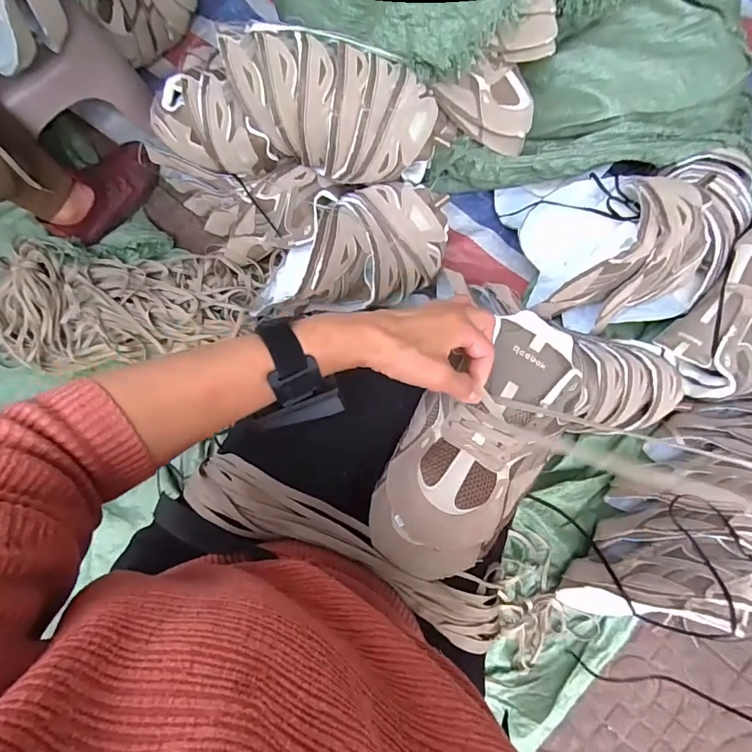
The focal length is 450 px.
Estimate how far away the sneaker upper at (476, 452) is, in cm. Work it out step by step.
Opposite edges: (544, 321), (404, 571)
Physical size ~ 26.3 cm
Size in the image = sqrt((544 - 404)**2 + (571 - 321)**2) = 287 px
Depth = focal length * physical size / size in the image = 450 * 26.3 / 287 = 41.2 cm
